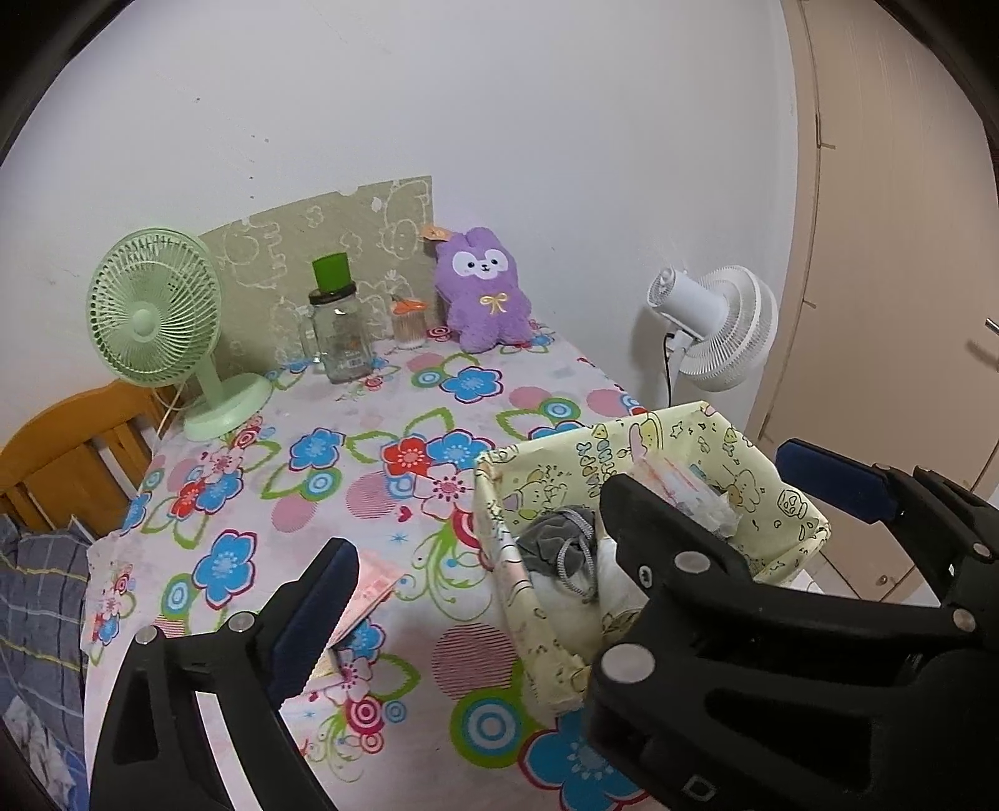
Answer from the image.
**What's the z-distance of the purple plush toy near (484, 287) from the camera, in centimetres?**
55.6

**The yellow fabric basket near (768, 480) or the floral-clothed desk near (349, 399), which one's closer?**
yellow fabric basket

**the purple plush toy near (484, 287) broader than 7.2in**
Nope.

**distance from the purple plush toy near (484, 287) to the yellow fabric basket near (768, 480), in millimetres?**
475

